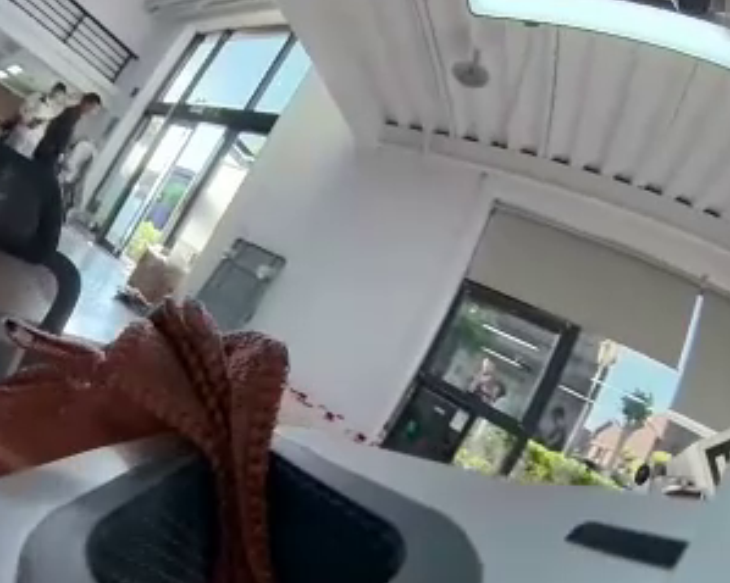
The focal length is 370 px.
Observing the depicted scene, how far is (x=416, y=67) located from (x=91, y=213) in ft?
18.905

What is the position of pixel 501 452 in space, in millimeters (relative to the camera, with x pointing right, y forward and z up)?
(1093, 2901, -1225)

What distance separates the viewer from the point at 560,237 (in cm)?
313.3

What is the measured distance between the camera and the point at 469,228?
3.222 metres

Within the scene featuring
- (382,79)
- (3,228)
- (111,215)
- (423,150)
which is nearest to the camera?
(3,228)

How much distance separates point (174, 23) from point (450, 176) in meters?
6.631

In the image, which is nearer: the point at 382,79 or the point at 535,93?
the point at 535,93

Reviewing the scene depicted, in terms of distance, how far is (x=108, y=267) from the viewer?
12.775 feet

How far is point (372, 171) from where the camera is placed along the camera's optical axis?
11.700ft

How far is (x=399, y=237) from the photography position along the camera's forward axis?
3325 mm

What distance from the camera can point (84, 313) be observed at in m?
2.117

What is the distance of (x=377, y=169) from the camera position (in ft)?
11.671

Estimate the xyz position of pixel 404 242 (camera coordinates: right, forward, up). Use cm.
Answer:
(34.4, 331.0, 41.8)

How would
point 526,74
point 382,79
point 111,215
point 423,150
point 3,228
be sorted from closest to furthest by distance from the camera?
point 3,228, point 526,74, point 382,79, point 423,150, point 111,215

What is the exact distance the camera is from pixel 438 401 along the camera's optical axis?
2.294 meters

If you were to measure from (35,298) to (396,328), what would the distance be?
109.29 inches

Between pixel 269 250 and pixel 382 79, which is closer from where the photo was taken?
pixel 382 79

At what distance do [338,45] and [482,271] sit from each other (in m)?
2.120

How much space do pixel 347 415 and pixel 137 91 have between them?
667.1cm

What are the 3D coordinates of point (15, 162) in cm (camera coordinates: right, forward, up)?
(-58.0, 41.7, 22.0)

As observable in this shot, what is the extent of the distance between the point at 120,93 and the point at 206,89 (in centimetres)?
220.0

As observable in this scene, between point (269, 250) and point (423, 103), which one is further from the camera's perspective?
point (269, 250)

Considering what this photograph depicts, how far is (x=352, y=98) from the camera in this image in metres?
2.993
